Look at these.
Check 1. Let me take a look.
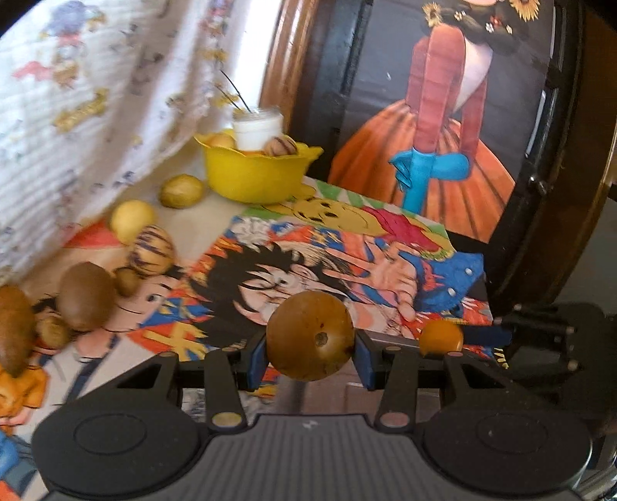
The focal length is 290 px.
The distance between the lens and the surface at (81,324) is 16.6cm.
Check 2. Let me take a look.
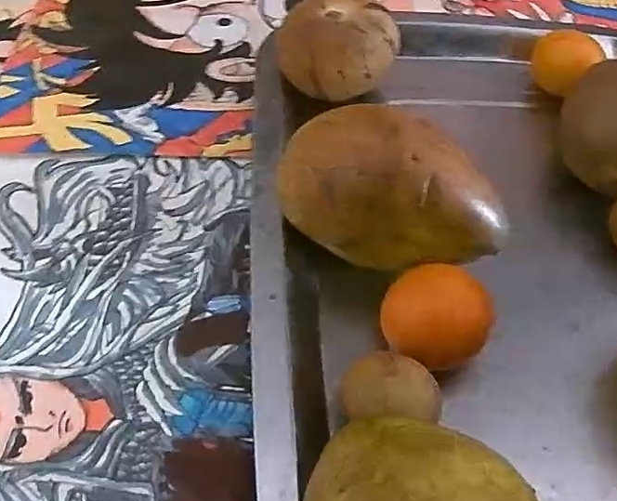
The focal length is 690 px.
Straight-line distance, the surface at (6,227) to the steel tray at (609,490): 22.0cm.
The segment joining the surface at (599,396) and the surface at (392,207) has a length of 8.8cm.
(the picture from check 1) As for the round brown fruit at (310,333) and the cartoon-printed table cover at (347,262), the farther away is the cartoon-printed table cover.
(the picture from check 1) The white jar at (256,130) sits 38.8cm from the camera.
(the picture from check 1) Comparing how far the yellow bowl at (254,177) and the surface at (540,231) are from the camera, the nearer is the yellow bowl at (254,177).
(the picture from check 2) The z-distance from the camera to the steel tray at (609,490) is 18.1cm.
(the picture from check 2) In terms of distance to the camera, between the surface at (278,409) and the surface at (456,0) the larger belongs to the surface at (456,0).
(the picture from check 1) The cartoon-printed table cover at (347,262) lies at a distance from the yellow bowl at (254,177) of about 18.3cm.
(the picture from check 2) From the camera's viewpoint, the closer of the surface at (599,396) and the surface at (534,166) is the surface at (599,396).
